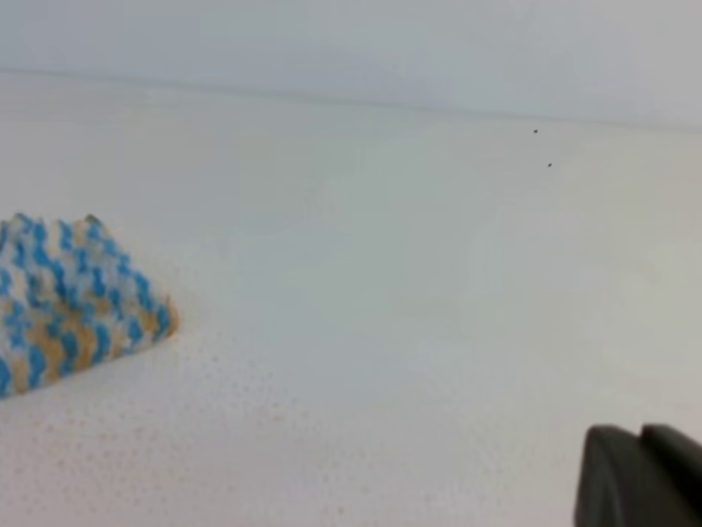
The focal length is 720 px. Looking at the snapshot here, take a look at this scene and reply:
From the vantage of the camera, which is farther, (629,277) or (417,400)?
(629,277)

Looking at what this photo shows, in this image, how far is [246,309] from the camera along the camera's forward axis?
0.358 m

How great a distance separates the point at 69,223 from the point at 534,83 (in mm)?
370

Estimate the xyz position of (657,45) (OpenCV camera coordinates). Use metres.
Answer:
(0.235, -0.166, 0.567)

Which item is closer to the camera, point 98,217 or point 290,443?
point 290,443

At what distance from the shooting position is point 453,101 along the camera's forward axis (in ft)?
1.901

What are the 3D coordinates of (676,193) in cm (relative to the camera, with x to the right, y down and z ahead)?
(23.5, -5.0, 53.2)

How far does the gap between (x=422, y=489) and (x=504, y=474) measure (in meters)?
0.039

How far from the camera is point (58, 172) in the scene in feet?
1.405

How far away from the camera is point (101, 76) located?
53.7 cm

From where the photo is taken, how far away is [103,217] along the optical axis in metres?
0.399

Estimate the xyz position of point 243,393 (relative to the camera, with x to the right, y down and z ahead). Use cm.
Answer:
(-4.7, 5.7, 31.4)

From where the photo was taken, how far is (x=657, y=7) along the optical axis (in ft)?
1.797

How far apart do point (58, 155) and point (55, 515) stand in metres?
0.253

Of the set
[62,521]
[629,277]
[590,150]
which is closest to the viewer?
[62,521]

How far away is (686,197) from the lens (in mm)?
530

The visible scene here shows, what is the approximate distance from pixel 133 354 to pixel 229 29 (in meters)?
0.294

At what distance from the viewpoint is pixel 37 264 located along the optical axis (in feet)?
1.122

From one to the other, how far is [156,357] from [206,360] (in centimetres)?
2.2

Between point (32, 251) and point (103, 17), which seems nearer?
point (32, 251)

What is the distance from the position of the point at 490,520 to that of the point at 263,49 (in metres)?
0.383

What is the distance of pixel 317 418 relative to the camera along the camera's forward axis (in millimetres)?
310

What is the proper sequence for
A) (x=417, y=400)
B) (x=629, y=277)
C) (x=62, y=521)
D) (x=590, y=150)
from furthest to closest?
(x=590, y=150) → (x=629, y=277) → (x=417, y=400) → (x=62, y=521)
